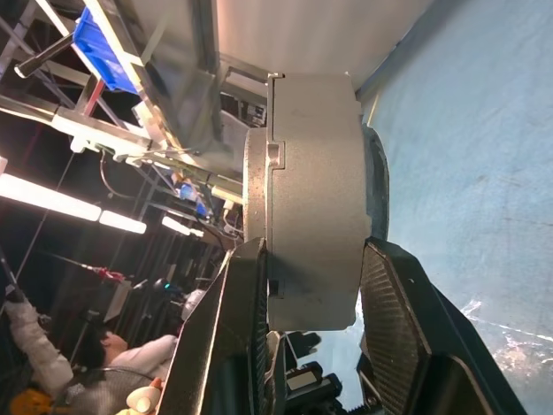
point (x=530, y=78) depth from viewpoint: 28.0 cm.
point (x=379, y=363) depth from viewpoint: 7.9 cm.
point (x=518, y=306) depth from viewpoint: 21.6 cm.
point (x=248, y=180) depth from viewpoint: 11.0 cm.
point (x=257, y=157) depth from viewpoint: 11.1 cm.
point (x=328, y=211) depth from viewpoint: 9.5 cm.
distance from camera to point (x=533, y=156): 24.6 cm.
